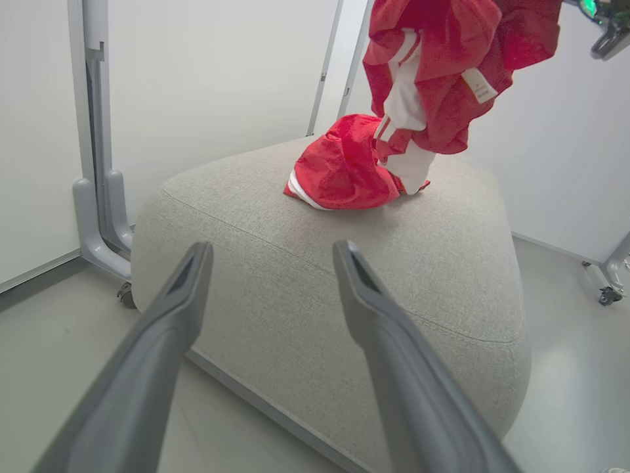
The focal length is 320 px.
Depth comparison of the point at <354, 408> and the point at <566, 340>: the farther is the point at <566, 340>.
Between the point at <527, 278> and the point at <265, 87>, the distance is 114.7 cm.
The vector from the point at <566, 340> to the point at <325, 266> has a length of 95.4 cm.
